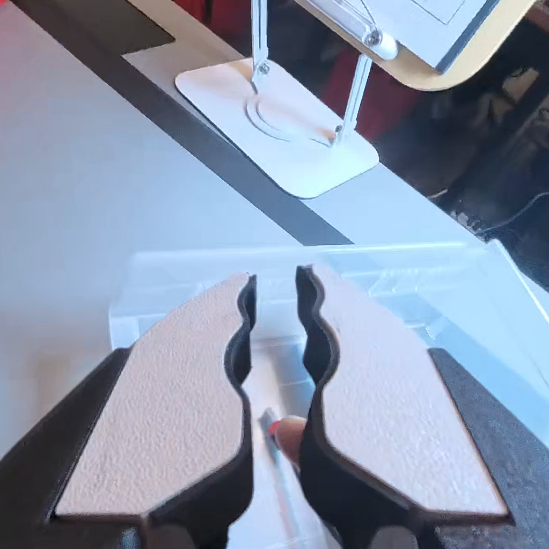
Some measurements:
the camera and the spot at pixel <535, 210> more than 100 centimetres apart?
yes
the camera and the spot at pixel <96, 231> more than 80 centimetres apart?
no
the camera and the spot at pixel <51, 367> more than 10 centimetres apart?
yes
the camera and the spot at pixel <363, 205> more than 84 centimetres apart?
no
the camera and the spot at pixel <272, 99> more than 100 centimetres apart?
no
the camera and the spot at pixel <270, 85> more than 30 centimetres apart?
yes
